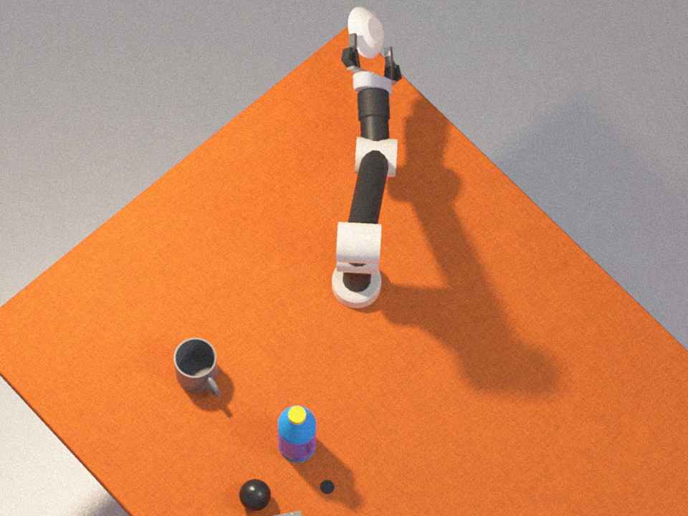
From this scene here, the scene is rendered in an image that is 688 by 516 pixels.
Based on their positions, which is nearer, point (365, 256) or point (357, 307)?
point (365, 256)

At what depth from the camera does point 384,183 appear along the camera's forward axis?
4.415 m

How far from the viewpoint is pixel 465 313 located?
14.840 feet

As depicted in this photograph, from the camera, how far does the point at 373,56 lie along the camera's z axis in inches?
180.37

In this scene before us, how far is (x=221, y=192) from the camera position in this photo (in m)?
4.610

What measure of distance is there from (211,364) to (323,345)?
8.17 inches

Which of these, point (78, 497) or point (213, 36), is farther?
point (213, 36)

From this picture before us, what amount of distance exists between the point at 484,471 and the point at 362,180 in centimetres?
56.3

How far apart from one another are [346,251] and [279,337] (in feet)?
1.140

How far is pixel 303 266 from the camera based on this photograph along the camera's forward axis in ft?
14.940

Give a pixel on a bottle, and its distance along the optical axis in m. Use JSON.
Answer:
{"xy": [297, 433], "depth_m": 4.290}

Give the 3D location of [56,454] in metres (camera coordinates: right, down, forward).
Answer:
(-0.623, 0.427, 5.362)

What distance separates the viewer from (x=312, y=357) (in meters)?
4.485

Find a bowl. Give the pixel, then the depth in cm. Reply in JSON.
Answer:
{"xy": [366, 31], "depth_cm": 454.3}

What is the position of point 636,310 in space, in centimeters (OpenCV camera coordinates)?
(53.6, 9.7, 453.1)

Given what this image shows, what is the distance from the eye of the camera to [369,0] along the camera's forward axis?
5.811 meters

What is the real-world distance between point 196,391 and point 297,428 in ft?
0.840

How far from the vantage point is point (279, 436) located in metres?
4.340

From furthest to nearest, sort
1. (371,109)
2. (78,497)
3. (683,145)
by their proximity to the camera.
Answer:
(683,145) > (78,497) > (371,109)
